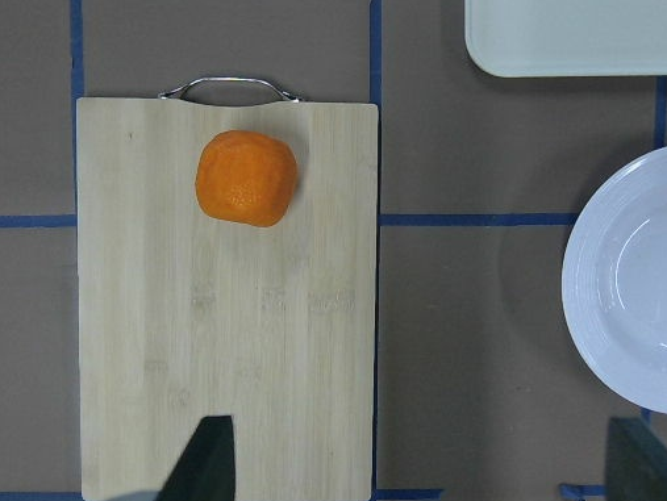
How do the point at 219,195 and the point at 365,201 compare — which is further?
the point at 365,201

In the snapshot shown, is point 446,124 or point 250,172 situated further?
point 446,124

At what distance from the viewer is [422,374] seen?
52.3cm

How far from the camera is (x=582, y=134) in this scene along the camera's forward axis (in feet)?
1.643

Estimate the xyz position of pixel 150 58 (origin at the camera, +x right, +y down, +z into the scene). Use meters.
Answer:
(-0.148, -0.156, 0.496)

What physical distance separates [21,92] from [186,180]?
0.152 meters

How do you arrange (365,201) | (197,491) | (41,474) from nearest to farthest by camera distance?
1. (197,491)
2. (365,201)
3. (41,474)

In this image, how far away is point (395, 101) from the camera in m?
0.498

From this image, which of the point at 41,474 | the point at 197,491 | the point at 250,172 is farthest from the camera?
the point at 41,474

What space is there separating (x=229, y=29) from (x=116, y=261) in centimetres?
20.9

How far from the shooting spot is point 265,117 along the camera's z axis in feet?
1.611

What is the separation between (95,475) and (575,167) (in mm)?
476

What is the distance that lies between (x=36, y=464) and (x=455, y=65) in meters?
0.488

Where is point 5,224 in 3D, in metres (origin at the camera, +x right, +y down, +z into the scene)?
(-0.268, -0.022, 0.512)

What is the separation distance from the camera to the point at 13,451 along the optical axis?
1.750 ft

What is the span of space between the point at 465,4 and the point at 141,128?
279 mm

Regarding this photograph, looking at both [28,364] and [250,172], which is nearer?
[250,172]

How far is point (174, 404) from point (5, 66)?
1.005ft

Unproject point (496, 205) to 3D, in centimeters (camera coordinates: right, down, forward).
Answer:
(13.7, -3.8, 50.7)

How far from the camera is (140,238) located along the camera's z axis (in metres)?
0.500

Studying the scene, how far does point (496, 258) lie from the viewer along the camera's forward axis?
0.512 meters

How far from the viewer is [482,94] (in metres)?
0.497

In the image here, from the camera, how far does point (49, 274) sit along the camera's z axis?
51.6 cm
